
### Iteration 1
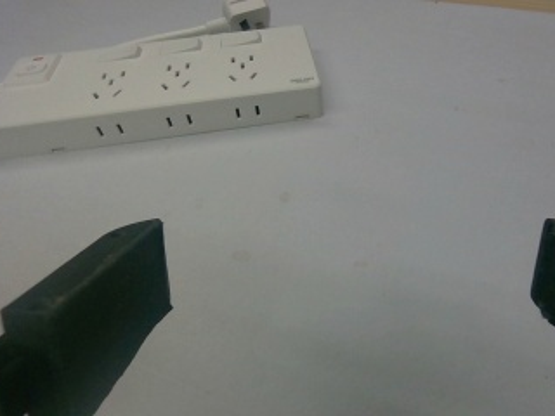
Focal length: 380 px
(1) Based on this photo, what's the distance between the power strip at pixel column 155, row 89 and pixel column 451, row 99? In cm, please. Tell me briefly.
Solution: Best guess: 19.8 centimeters.
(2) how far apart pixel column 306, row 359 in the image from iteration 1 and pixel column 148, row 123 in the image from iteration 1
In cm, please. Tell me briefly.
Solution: The distance is about 17.5 centimeters.
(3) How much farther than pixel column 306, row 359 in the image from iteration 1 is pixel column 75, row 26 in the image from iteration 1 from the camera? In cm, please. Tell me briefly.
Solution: Depth difference is 23.4 centimeters.

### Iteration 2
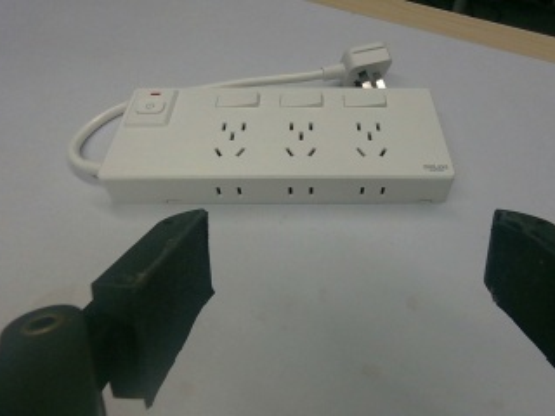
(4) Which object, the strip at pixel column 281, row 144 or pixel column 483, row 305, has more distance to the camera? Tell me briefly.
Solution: The strip at pixel column 281, row 144 is the more distant one.
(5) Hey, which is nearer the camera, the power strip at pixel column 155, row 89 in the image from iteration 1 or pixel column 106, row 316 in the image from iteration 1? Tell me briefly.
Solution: Pixel column 106, row 316 in the image from iteration 1 is nearer the lens.

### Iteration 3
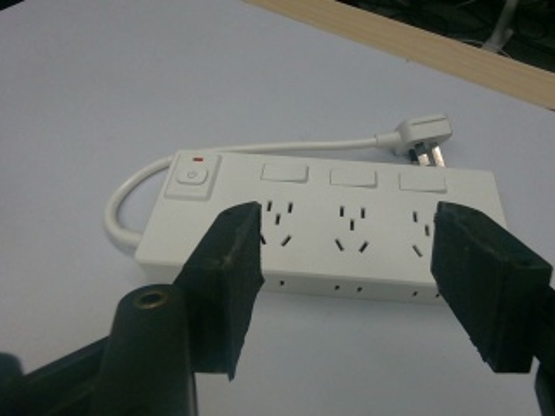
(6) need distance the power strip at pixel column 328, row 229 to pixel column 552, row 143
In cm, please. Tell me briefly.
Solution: I'd say 20.8 centimeters.
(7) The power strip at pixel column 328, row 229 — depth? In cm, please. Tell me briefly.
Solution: I'd say 21.8 centimeters.
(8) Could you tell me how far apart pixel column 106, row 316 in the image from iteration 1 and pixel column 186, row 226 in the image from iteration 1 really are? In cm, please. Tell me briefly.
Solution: About 13.4 centimeters, straight-line.
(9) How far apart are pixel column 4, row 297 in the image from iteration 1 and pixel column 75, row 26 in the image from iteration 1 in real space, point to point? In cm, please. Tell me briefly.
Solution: About 30.3 centimeters apart.

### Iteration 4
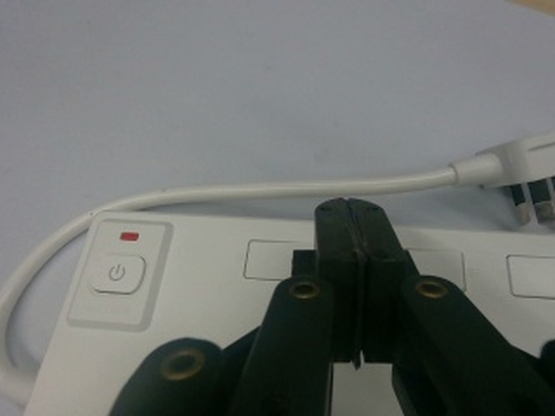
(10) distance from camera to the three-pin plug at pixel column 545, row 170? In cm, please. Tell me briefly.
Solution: I'd say 12.4 centimeters.

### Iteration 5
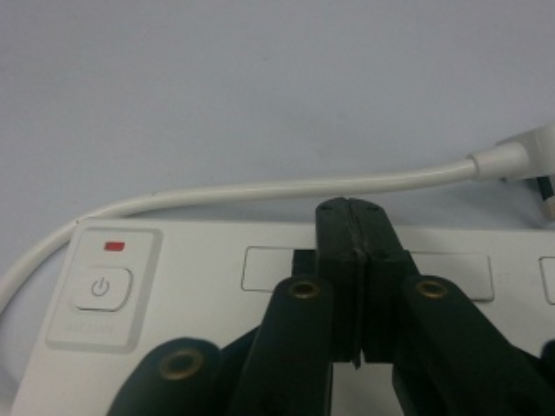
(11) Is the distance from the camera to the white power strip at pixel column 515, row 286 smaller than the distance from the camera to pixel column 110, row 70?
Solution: yep
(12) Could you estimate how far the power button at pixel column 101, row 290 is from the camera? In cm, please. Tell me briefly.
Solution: I'd estimate 12.2 centimeters.
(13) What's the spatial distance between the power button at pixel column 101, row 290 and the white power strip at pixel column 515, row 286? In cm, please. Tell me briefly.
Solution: Close to 12.4 centimeters.
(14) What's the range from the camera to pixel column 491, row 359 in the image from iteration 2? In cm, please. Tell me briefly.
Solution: Close to 17.5 centimeters.
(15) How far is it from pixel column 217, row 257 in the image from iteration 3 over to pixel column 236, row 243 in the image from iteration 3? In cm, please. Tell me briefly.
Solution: ~0.7 centimeters
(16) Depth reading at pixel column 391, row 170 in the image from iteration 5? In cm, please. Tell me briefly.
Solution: It's roughly 15.2 centimeters from the lens.
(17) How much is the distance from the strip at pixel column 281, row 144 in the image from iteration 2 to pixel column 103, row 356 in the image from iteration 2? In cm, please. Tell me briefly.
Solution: Best guess: 18.4 centimeters.
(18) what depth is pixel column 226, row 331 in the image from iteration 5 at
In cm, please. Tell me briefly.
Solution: Roughly 11.1 centimeters.
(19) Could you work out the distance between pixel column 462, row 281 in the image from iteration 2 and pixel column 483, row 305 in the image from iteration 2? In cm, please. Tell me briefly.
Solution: My estimate is 1.6 centimeters.
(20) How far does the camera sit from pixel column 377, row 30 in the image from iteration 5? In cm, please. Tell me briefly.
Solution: 18.7 centimeters from the camera.
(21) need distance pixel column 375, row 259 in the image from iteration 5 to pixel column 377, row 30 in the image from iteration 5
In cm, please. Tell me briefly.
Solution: 15.5 centimeters
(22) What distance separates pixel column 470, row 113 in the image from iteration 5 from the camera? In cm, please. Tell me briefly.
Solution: I'd say 15.7 centimeters.
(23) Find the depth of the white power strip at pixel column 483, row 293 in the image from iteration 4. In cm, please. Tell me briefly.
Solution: 11.5 centimeters.
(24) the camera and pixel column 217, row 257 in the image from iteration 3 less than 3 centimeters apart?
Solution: nope
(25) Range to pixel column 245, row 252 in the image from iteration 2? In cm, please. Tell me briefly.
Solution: Roughly 22.2 centimeters.
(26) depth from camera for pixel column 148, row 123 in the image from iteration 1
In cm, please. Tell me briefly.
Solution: Pixel column 148, row 123 in the image from iteration 1 sits about 24.7 centimeters away.
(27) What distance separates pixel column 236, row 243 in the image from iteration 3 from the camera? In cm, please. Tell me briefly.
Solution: That's 8.1 centimeters.
